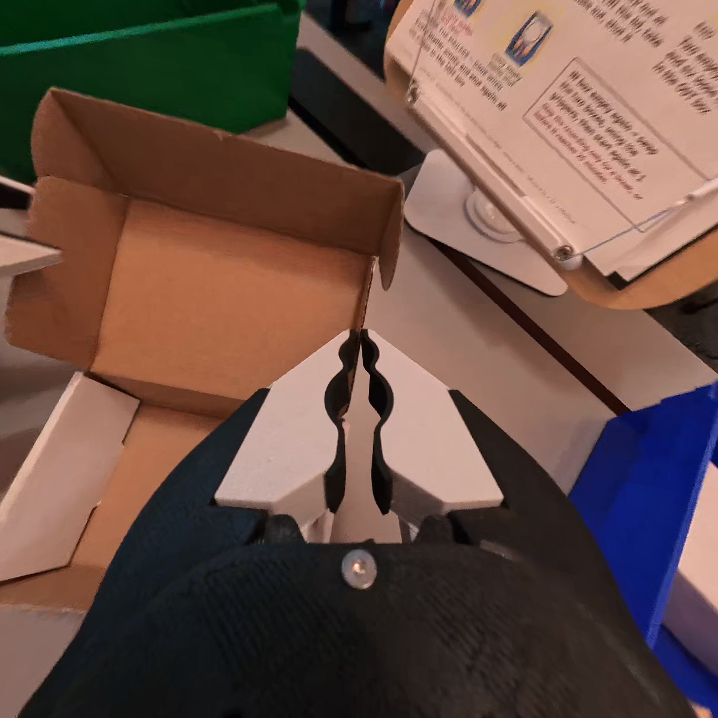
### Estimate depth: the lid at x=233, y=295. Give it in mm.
173 mm.

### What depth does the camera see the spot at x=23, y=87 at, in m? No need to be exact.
0.20 m.

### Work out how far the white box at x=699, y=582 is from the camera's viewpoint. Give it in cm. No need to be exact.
21 cm.

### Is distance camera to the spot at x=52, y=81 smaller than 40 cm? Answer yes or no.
Yes.

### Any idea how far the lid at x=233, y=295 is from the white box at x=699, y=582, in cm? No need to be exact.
36 cm.

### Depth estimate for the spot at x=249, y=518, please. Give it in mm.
60 mm.

